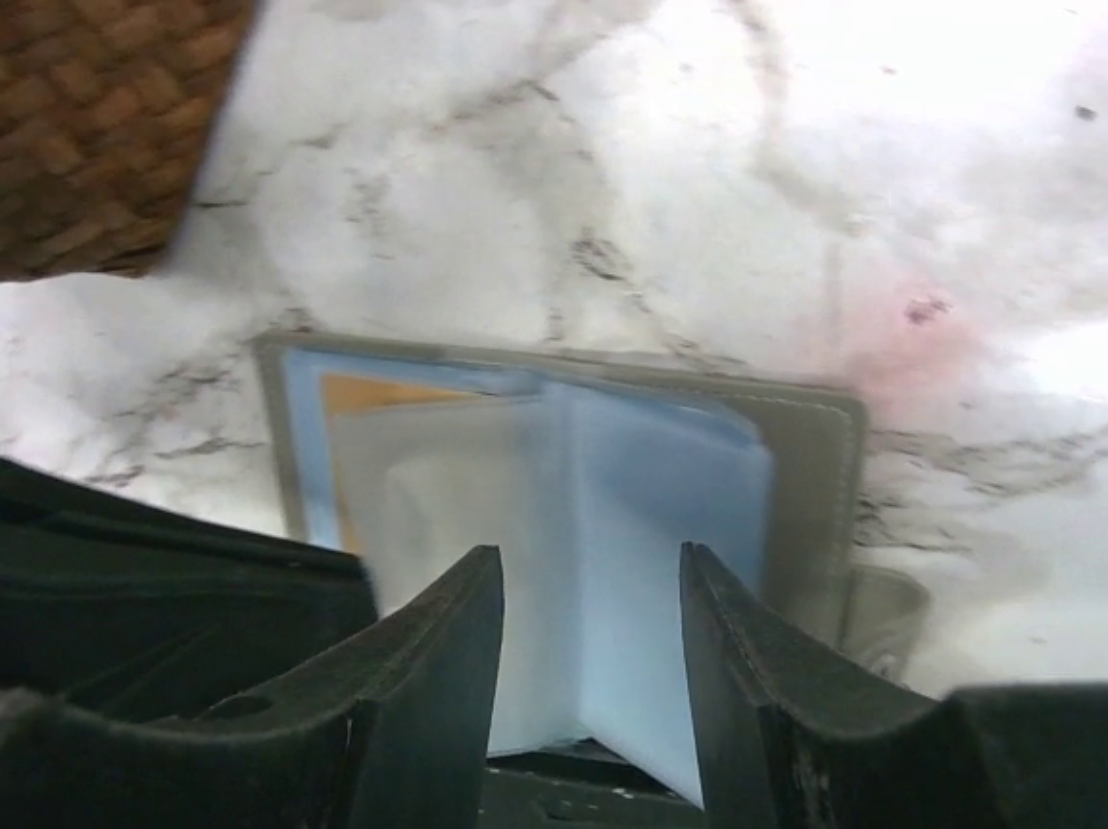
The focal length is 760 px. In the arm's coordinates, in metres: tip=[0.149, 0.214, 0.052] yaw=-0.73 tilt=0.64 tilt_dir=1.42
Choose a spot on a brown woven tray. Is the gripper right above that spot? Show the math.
Brown woven tray: pixel (112, 85)
Where the gripper would land: (639, 510)
Offset right in the picture ≈ -0.115 m
Offset up in the picture ≈ 0.092 m
Picture right, in the arm's axes = (cos(yaw), sin(yaw)) = (cos(-0.73), sin(-0.73)) = (0.745, -0.667)
Picture up, in the arm's axes = (-sin(yaw), cos(yaw)) = (0.667, 0.745)
Move = offset right × picture right + offset up × picture up = -0.115 × (0.745, -0.667) + 0.092 × (0.667, 0.745) = (-0.024, 0.145) m
New position = tip + move = (0.149, 0.214) + (-0.024, 0.145) = (0.125, 0.359) m
Distance to move = √((-0.024)² + 0.145²) = 0.147 m
Lined up (within 0.02 m)? 0.147 ≥ 0.02, so no
